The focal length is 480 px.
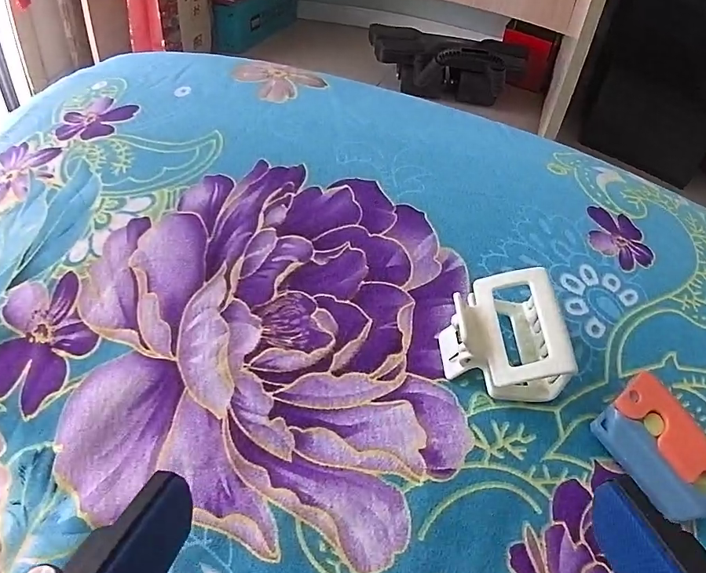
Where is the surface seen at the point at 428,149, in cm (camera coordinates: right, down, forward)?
(4.7, -8.8, 29.6)

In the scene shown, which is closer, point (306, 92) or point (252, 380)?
point (252, 380)

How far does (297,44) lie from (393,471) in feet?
4.883

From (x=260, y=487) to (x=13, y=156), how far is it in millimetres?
308

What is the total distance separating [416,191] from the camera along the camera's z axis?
270 mm

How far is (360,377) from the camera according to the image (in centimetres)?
19.9

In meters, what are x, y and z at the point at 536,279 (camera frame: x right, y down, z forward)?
(0.078, -0.004, 0.195)

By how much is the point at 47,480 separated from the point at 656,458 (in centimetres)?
25.0

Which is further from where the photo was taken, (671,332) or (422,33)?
(422,33)

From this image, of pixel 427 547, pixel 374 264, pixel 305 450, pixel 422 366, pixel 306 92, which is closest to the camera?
pixel 427 547

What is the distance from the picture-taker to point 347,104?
0.329 meters

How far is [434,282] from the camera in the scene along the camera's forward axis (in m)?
0.230

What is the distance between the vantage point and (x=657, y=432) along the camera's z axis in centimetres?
16.6

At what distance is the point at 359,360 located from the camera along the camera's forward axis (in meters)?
0.203

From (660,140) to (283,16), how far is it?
122.9 cm

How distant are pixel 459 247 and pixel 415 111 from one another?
0.135 m

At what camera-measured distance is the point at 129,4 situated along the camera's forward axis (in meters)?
1.048

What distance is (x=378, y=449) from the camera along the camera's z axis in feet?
0.583

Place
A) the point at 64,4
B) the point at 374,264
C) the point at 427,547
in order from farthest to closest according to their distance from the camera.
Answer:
the point at 64,4
the point at 374,264
the point at 427,547

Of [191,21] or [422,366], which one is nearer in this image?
[422,366]

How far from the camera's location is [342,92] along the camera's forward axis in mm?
341

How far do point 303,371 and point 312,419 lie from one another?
0.072ft

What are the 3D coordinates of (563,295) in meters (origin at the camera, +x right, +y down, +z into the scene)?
(0.105, 0.003, 0.225)
